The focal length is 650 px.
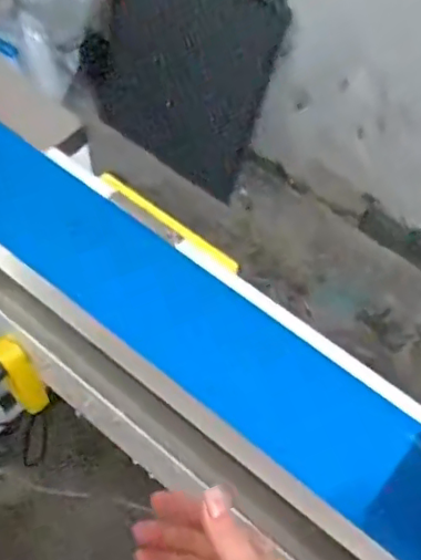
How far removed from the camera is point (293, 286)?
1818mm

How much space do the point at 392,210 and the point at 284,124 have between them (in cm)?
34.6

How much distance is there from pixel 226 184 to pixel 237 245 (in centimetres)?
17.4

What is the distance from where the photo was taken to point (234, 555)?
367mm

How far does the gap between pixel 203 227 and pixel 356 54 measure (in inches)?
26.32

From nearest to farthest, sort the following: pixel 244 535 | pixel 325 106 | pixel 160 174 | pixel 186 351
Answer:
pixel 244 535
pixel 186 351
pixel 325 106
pixel 160 174

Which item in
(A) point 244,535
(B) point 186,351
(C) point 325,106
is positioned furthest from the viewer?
(C) point 325,106

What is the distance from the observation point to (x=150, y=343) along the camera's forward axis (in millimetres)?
908

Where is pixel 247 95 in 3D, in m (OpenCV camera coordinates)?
(0.092, -0.465, 1.732)

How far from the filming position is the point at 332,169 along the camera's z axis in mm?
1691

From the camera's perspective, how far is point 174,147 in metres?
1.953

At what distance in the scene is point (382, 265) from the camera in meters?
1.716

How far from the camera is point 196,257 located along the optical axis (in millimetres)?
890

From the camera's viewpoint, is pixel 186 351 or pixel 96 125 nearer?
pixel 186 351

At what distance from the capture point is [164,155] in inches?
78.04

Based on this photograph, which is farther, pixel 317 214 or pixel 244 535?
pixel 317 214

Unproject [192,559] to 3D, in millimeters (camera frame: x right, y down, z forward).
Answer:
(-12, 193, 429)

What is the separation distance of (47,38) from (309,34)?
806 millimetres

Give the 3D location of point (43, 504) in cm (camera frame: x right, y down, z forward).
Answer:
(-37.6, 50.5, 139.3)

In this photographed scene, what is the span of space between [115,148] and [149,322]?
1246mm

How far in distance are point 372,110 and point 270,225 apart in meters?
0.408

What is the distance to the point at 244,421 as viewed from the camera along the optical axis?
0.857m
